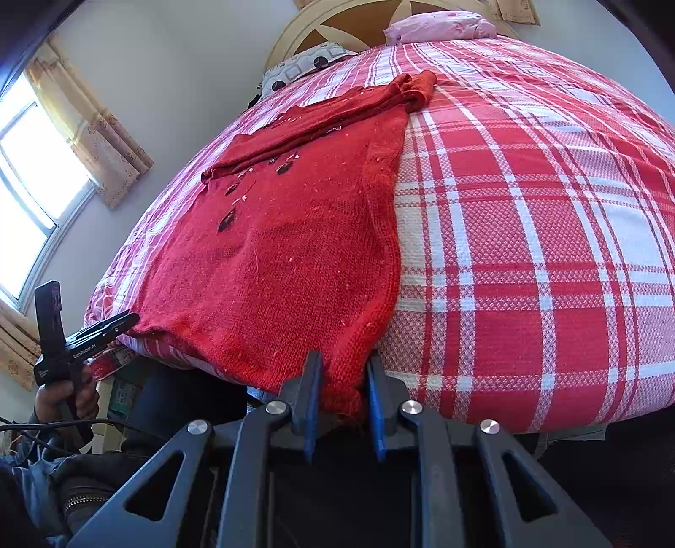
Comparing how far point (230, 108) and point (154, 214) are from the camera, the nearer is point (154, 214).
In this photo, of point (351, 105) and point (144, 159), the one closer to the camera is point (351, 105).
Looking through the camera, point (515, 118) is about fifteen centimetres away.
